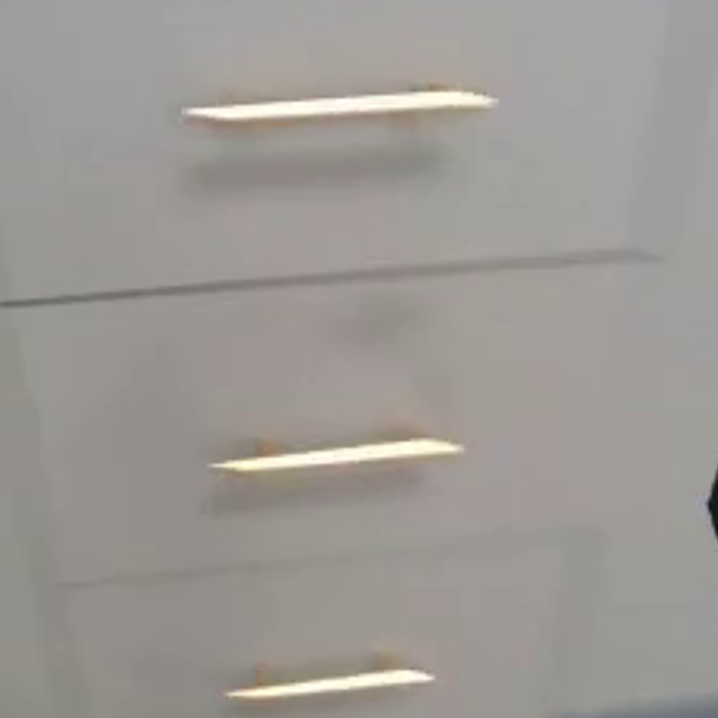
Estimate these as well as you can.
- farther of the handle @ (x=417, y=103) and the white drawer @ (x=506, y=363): white drawer
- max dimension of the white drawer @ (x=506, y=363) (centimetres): 42
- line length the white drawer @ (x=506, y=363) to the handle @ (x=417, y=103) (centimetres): 19
